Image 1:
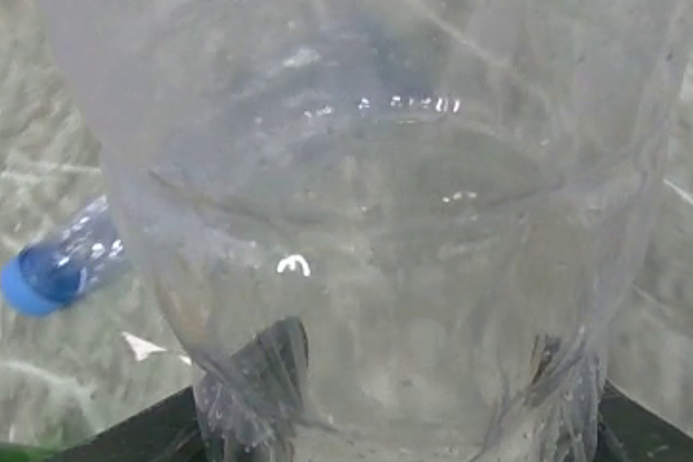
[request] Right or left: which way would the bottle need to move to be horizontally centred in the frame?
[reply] right
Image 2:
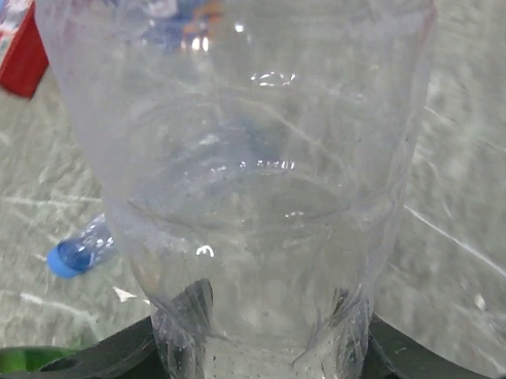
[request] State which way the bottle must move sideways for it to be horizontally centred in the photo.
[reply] right
